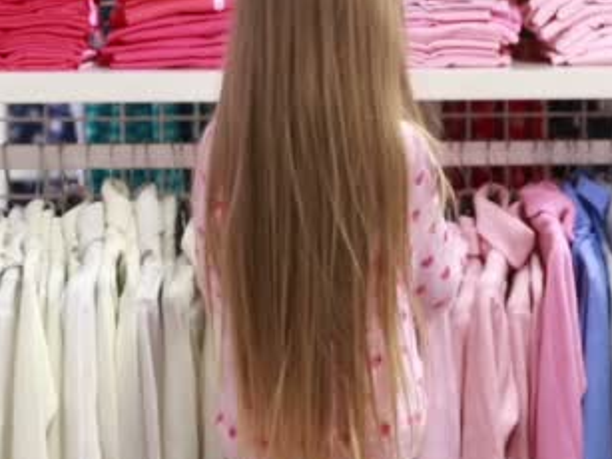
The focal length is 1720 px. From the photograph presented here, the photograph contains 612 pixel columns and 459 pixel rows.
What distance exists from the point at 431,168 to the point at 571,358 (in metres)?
0.55

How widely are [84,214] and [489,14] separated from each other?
76 cm

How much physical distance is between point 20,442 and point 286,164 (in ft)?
2.36

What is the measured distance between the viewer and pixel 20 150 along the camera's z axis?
10.2ft

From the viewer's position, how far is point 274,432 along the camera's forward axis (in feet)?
7.44

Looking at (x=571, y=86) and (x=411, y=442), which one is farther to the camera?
(x=571, y=86)

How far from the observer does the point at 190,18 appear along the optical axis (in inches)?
115

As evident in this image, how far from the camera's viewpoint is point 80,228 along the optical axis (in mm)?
2873

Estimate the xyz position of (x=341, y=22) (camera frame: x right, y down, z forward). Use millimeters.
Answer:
(45, -261, 2178)

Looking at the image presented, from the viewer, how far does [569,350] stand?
269 cm

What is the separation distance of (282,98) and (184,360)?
628mm

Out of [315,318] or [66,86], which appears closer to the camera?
[315,318]

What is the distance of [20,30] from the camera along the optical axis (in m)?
2.91

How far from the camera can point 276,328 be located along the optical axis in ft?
7.38

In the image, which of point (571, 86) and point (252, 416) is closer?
point (252, 416)

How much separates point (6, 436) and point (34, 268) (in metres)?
0.27

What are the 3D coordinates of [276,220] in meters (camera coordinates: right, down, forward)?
(-0.04, -0.01, 2.22)

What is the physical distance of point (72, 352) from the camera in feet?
8.67

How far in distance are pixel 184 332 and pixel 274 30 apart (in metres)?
0.66

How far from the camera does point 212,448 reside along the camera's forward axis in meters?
2.71

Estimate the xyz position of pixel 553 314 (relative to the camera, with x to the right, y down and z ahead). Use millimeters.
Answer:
(387, 133, 2703)
